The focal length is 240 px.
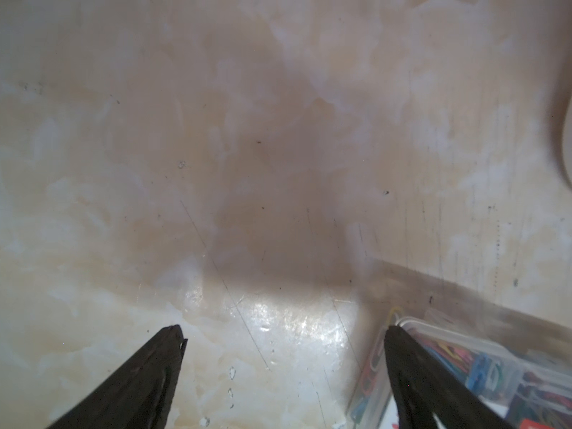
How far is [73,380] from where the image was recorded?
0.397 ft

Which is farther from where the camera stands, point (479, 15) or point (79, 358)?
point (79, 358)

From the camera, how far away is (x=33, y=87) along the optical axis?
9.7 cm

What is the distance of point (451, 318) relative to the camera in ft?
0.391

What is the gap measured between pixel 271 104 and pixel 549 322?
16.2cm

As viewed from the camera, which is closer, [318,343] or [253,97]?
[253,97]

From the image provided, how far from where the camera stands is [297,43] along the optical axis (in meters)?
0.097

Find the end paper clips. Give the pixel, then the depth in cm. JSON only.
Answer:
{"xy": [497, 371], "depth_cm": 10.0}

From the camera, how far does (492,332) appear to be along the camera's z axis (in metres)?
0.121

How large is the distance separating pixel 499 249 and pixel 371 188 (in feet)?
0.214

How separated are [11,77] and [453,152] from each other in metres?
0.191

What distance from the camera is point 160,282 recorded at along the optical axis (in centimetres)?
11.3

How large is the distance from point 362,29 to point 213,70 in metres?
0.063

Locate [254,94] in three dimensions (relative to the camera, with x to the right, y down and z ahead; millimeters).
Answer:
(-14, -48, 100)

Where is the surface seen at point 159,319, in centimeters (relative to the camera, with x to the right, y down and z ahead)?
(-6.2, 4.8, 11.6)

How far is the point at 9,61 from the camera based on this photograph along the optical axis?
0.310 feet

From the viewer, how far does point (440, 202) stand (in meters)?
0.110
